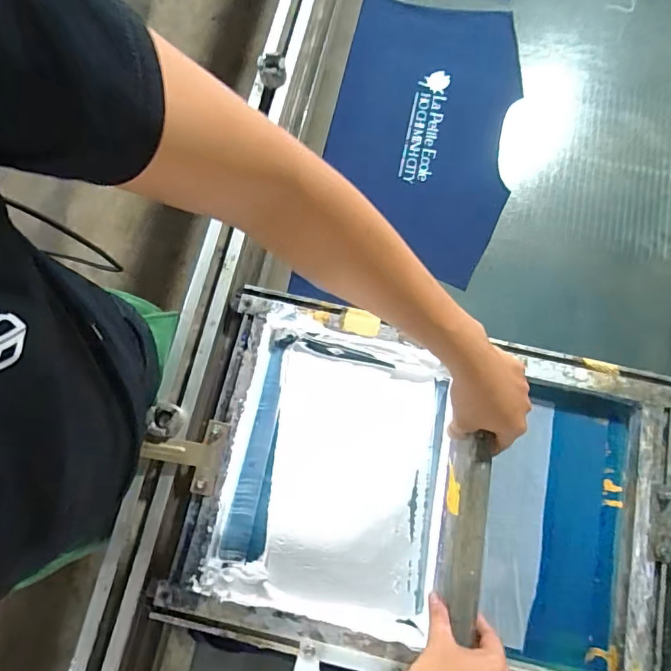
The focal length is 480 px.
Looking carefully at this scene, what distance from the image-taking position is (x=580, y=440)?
1.971 feet

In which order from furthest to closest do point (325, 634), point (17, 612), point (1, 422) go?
1. point (17, 612)
2. point (325, 634)
3. point (1, 422)

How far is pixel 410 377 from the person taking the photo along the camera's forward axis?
623mm

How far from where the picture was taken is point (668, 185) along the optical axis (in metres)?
0.673

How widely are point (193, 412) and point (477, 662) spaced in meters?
0.399

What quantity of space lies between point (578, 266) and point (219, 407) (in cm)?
51.7

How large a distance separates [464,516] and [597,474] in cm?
23.2

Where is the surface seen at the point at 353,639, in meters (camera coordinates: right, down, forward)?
(0.020, 0.336, 0.536)

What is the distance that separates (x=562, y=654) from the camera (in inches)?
21.81

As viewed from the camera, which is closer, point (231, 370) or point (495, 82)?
point (231, 370)

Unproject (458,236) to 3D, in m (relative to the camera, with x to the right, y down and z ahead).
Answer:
(0.185, -0.150, 0.720)

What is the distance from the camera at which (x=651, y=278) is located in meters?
0.655

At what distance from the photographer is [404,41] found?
0.764m

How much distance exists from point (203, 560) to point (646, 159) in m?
0.791

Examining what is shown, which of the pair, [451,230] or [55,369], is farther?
[451,230]

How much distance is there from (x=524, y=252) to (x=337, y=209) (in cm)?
41.7

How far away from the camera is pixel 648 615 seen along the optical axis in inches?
21.07

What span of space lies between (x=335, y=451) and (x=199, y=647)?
0.884ft

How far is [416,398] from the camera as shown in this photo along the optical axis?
61.7 cm

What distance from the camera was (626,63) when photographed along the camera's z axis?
717 mm

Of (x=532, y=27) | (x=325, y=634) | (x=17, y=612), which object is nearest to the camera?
(x=325, y=634)

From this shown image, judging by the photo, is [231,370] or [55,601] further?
[55,601]

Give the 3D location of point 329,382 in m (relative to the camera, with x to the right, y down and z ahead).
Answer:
(-0.008, 0.061, 0.634)
